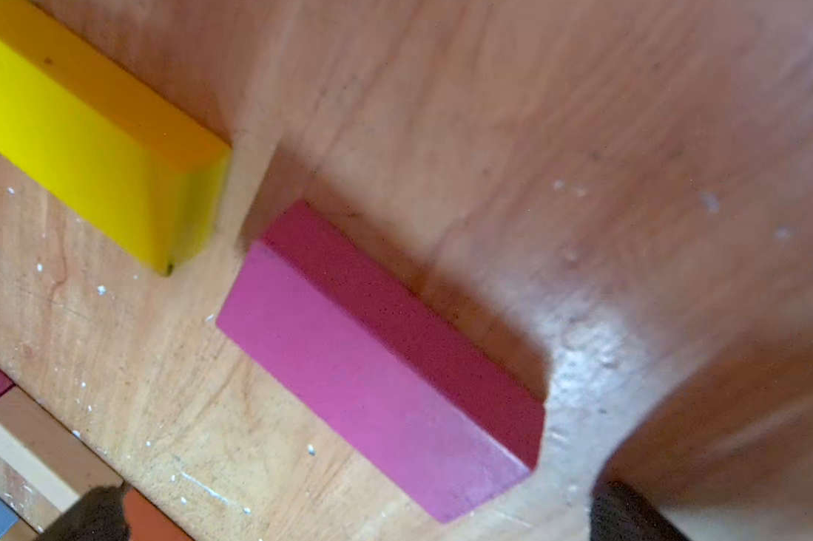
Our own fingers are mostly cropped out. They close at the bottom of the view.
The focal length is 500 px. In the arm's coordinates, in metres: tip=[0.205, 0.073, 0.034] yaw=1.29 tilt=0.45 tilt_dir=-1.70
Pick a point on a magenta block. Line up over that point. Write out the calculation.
Magenta block: at (382, 363)
Going straight down, the gripper lands at: (381, 477)
Offset right in the picture ≈ -0.001 m
Offset up in the picture ≈ 0.029 m
Picture right, in the arm's axes = (cos(yaw), sin(yaw)) = (cos(1.29), sin(1.29)) = (0.277, 0.961)
Picture up, in the arm's axes = (-sin(yaw), cos(yaw)) = (-0.961, 0.277)
Move = offset right * picture right + offset up * picture up = -0.001 * (0.277, 0.961) + 0.029 * (-0.961, 0.277) = (-0.028, 0.007) m
New position = tip + move = (0.205, 0.073) + (-0.028, 0.007) = (0.177, 0.080) m
Distance to move = sqrt((-0.028)^2 + 0.007^2) = 0.029 m
Lined up to begin with (within 0.02 m)? 0.029 >= 0.02, so no
